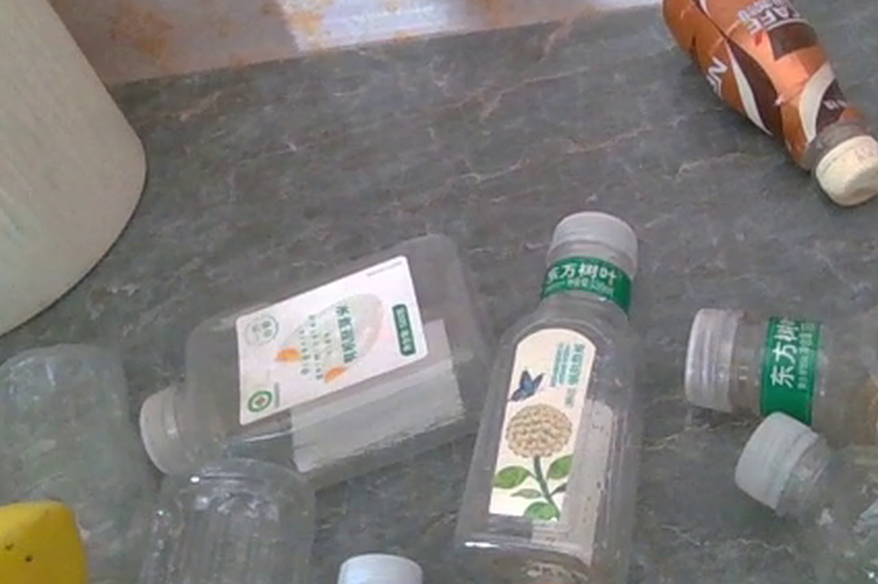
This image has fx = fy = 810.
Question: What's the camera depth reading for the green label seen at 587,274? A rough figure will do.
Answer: about 350 mm

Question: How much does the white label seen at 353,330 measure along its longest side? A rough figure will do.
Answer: about 85 mm

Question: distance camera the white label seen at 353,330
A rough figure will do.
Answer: about 360 mm

